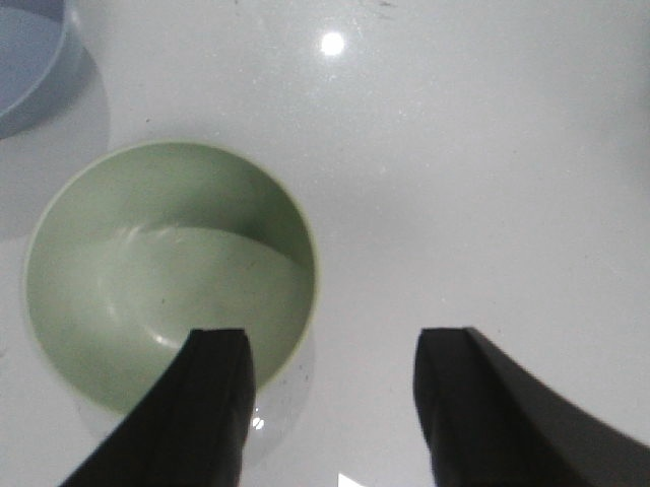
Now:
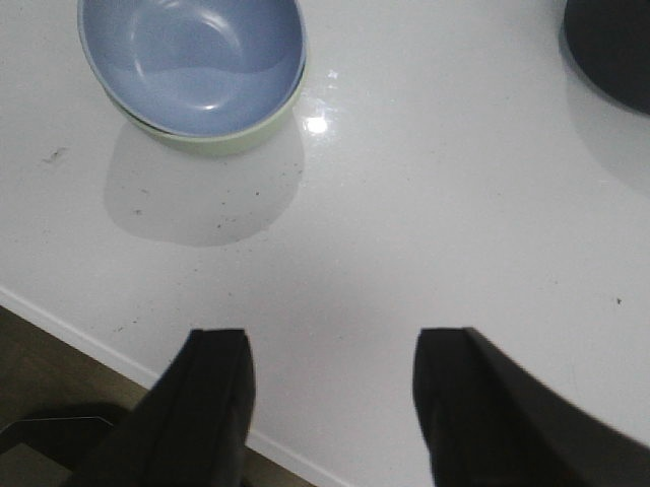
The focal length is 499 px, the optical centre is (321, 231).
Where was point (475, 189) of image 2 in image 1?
hidden
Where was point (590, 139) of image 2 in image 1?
out of view
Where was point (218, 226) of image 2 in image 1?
hidden
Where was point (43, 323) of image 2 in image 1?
out of view
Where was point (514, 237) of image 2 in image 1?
hidden
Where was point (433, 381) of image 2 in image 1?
on the gripper
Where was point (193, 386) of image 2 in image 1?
on the gripper
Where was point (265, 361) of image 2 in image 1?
out of view
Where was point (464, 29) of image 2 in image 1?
[532, 139]
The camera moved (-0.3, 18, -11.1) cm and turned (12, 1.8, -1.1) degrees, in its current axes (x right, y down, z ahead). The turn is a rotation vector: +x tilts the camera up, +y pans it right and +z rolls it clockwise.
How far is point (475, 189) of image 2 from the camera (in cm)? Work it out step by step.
Match in image 1: hidden, so can't triangulate
Depth ≈ 36.6 cm
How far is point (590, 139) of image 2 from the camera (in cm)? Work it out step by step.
Match in image 1: out of view, so can't triangulate
Depth ≈ 38.7 cm
